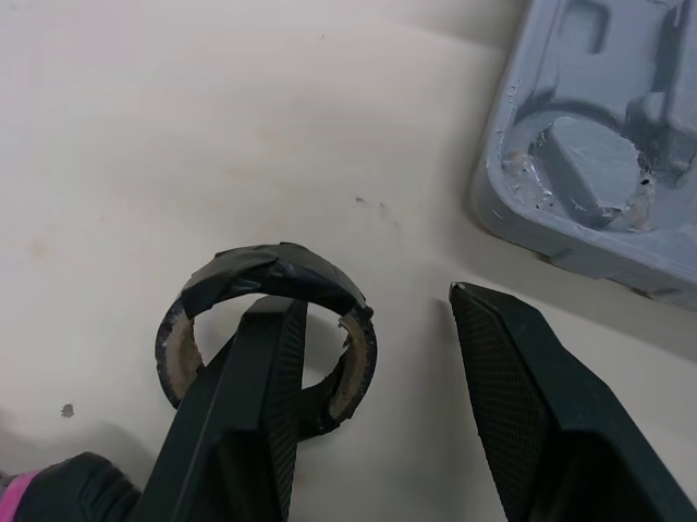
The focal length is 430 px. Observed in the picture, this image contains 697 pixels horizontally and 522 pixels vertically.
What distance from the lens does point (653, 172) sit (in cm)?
11.5

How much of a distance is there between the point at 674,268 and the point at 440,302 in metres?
0.05

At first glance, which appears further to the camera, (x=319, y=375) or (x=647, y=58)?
(x=647, y=58)

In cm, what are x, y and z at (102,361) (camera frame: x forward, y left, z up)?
(10.5, 6.0, -2.4)

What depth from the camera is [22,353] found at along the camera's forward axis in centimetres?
10.5

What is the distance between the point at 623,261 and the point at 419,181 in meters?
0.05

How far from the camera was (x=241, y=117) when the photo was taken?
12.9 cm

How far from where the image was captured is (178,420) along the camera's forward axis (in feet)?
0.20

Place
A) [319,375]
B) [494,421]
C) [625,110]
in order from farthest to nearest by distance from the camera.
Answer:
1. [625,110]
2. [319,375]
3. [494,421]

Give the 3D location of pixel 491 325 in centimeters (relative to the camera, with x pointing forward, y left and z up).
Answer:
(7.5, -2.6, -1.1)

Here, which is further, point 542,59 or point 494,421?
point 542,59

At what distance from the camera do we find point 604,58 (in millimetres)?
127

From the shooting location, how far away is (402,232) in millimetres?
116

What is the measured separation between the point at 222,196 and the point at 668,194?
121mm

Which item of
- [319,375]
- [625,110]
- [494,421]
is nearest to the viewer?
[494,421]

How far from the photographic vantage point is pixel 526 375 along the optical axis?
2.47 inches

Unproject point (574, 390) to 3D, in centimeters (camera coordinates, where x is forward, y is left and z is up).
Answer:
(6.0, -3.3, -1.8)

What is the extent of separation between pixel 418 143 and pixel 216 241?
0.212ft

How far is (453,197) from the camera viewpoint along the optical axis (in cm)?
11.9

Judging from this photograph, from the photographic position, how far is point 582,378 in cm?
6.2

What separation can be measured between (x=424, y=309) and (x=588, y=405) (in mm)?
52

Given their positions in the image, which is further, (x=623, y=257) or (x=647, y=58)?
(x=647, y=58)

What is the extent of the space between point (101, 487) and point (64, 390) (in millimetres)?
32
